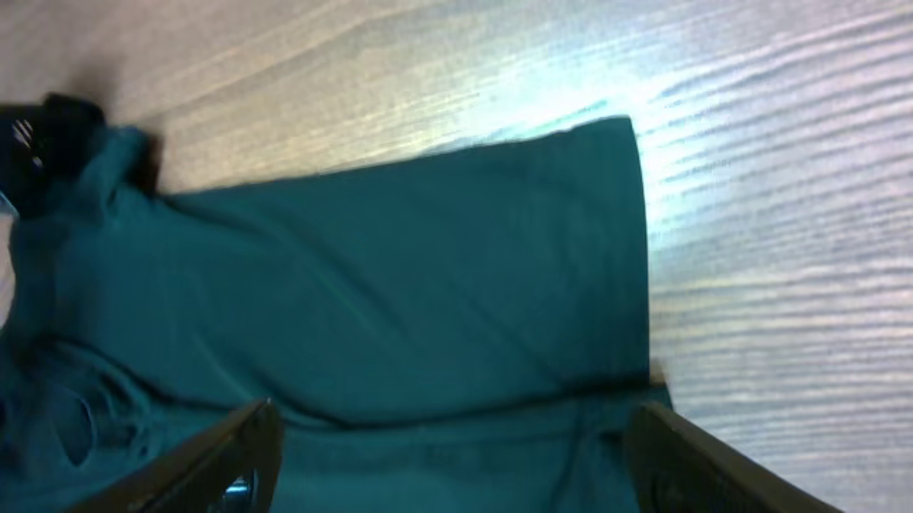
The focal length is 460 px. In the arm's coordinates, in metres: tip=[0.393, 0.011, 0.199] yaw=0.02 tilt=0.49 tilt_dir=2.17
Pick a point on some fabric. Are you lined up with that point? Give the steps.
Fabric: at (407, 297)
Spot straight below the gripper: (545, 302)
Offset right in the image: about -0.095 m
Offset up in the image: about 0.000 m
Image right, in the arm's axes = (cos(yaw), sin(yaw)) = (cos(0.02), sin(0.02)) = (1.000, 0.020)
Image up, in the arm's axes = (-sin(yaw), cos(yaw)) = (-0.020, 1.000)
Move = offset right * image right + offset up * image up = -0.095 * (1.000, 0.020) + 0.000 * (-0.020, 1.000) = (-0.095, -0.002) m
Goal = tip + move = (0.393, 0.011) + (-0.095, -0.002) = (0.298, 0.009) m
Distance to move = sqrt((-0.095)^2 + (-0.002)^2) = 0.095 m
Lined up (within 0.02 m)? 0.095 >= 0.02, so no
